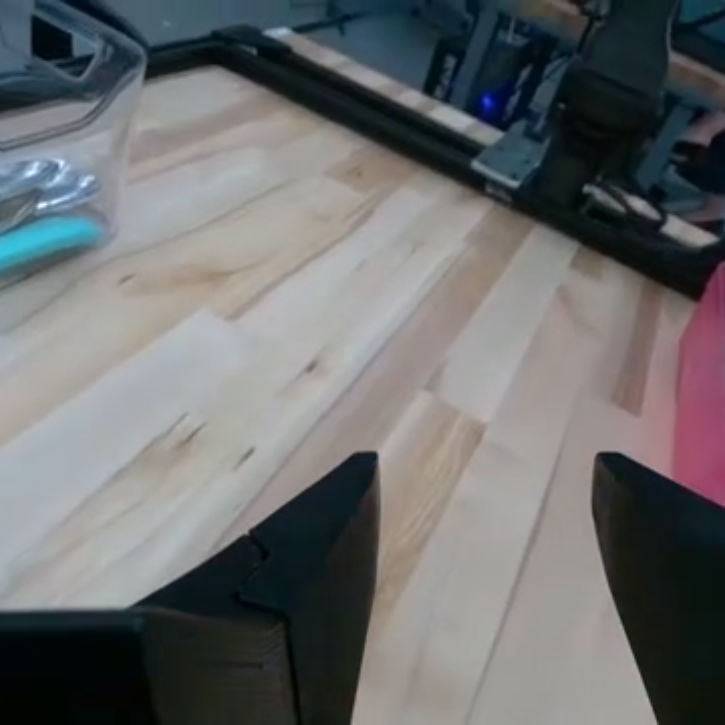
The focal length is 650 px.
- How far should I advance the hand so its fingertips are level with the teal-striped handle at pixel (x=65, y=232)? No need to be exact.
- 0.27 m or so.
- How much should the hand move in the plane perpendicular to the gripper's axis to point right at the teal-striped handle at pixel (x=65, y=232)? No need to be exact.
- It needs 0.21 m left and 0.00 m up.
